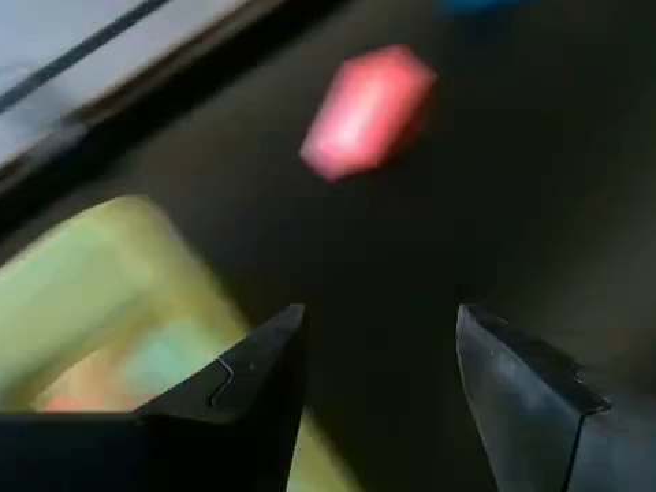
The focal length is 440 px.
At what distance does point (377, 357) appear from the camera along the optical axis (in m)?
0.21

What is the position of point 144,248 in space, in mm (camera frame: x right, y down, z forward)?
(-86, 1, 211)

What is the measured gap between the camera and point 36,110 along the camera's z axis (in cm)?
28.3

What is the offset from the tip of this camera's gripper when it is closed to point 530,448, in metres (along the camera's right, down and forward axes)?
(0.019, 0.013, -0.038)

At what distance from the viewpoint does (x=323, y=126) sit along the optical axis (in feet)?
0.87

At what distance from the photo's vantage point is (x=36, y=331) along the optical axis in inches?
8.17

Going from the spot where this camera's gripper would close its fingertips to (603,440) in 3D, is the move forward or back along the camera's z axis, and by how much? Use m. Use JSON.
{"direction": "back", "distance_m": 0.054}

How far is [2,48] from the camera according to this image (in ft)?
1.12

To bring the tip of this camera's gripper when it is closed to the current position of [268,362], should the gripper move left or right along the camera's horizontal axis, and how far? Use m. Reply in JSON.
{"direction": "left", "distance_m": 0.025}

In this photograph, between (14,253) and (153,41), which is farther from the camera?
(153,41)

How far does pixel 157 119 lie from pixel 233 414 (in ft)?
0.88

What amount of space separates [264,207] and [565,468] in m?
0.21

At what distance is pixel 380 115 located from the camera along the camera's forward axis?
23.7 cm

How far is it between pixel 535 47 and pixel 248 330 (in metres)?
0.23

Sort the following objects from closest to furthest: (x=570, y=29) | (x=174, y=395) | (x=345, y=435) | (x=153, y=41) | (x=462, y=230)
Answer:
(x=174, y=395) < (x=345, y=435) < (x=462, y=230) < (x=570, y=29) < (x=153, y=41)

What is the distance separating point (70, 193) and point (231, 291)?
0.13 metres

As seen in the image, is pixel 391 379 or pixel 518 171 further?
pixel 518 171

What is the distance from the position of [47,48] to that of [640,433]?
40.7cm

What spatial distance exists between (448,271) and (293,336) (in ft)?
0.51

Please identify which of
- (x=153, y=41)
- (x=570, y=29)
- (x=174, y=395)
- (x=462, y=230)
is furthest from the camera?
(x=153, y=41)

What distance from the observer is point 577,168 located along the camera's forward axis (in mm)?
229

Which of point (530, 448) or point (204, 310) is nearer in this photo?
point (530, 448)

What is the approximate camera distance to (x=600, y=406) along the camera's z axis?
0.06 m

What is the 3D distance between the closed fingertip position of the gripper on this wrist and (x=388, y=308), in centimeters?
11.5

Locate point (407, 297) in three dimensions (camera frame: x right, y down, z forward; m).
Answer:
(0.041, 0.026, 0.222)

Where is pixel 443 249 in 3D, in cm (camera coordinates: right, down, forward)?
(6.0, 0.2, 22.7)

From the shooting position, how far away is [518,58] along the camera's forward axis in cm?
25.9
